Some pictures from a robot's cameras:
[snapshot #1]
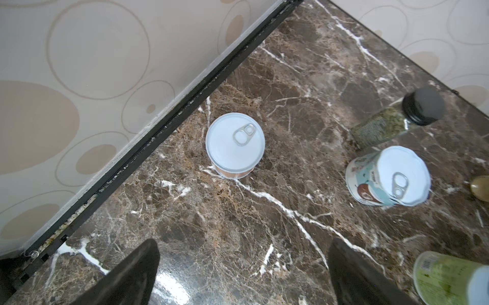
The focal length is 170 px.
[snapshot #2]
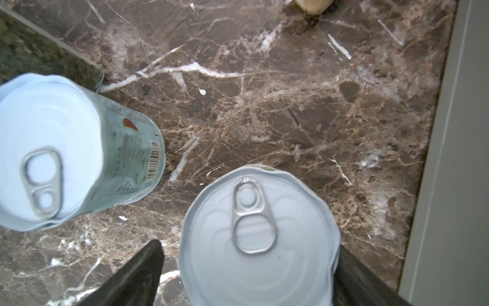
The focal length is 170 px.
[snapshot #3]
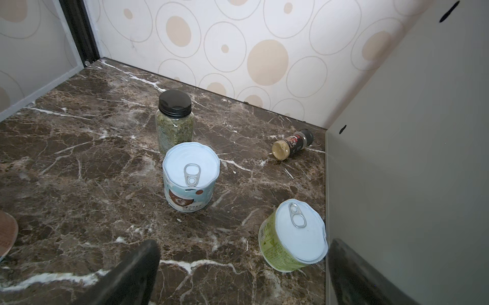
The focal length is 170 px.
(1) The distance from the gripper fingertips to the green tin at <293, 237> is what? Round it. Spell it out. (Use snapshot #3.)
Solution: fourteen centimetres
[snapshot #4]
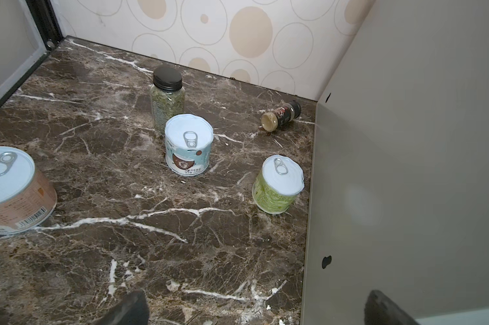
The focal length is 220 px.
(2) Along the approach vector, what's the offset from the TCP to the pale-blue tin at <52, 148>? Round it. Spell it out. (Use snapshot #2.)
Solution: two centimetres
